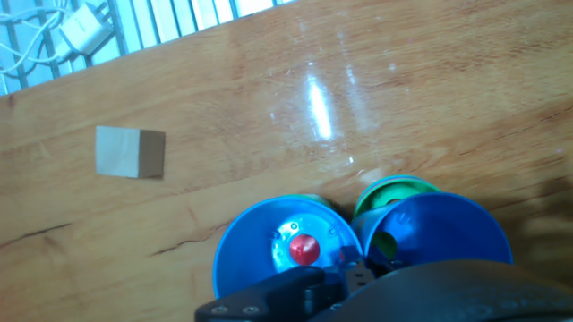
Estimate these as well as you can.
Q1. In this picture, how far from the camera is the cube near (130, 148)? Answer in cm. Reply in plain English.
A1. Along the camera's viewing axis, the cube near (130, 148) is 40.2 cm out.

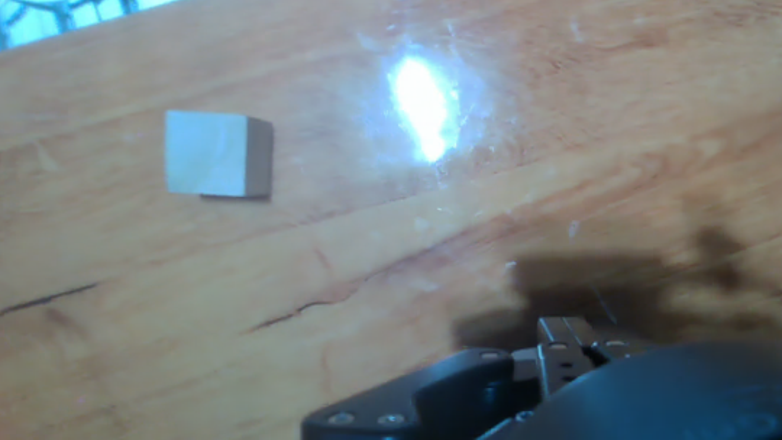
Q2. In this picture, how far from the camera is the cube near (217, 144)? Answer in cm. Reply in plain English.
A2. Along the camera's viewing axis, the cube near (217, 144) is 38.7 cm out.

